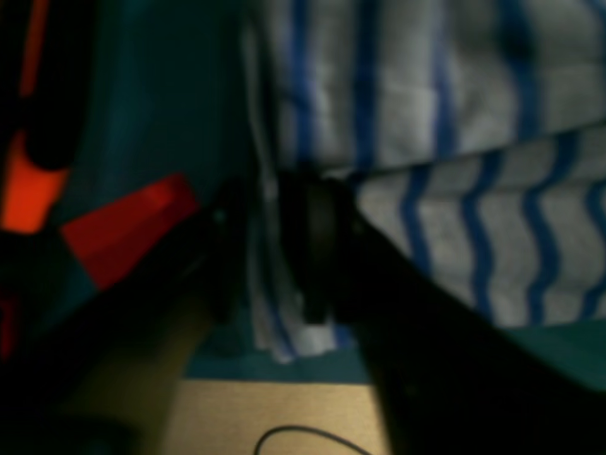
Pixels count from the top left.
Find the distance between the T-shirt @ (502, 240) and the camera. 127 millimetres
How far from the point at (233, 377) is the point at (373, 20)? 149 millimetres
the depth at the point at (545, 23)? 105 millimetres
